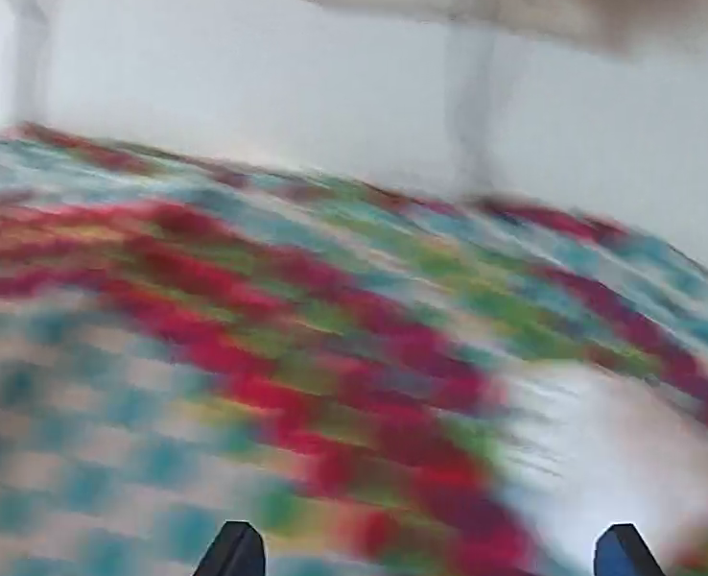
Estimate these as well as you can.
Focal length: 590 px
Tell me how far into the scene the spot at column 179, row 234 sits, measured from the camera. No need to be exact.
roughly 33 cm
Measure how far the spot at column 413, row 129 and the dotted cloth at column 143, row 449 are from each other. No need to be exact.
roughly 24 cm
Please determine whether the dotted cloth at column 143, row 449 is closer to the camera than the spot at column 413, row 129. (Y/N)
Y
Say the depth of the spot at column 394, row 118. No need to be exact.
roughly 35 cm
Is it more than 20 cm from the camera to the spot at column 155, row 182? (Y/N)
Y
